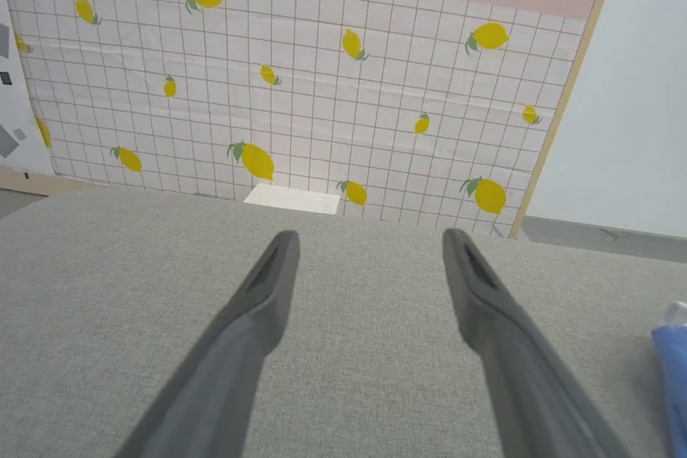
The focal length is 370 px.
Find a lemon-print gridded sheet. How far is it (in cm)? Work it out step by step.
Location: (332, 120)
Endpoints: (21, 56), (548, 126)
Span in the image = sqrt((548 - 21)^2 + (126 - 56)^2) = 532 px
Physical span: about 126.7 cm
Distance from the camera = focal length * physical span / span in the image = 370 * 126.7 / 532 = 88.1 cm
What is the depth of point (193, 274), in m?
0.306
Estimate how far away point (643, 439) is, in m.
0.213
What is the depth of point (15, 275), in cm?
28.1
